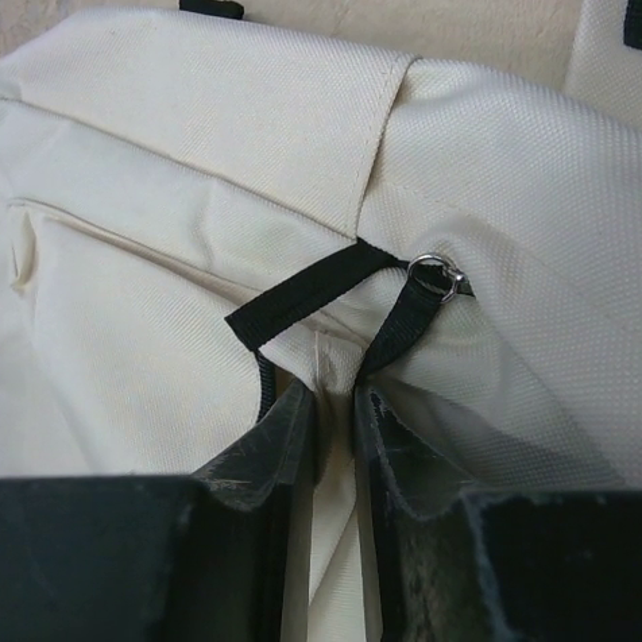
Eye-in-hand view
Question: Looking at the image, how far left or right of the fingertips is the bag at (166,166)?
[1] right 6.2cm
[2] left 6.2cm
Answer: 2

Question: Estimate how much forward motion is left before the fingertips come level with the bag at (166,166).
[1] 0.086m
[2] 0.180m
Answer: 1

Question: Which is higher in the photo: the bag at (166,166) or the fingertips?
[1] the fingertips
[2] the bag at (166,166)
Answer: 2

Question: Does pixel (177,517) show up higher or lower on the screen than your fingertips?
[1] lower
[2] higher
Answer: 1

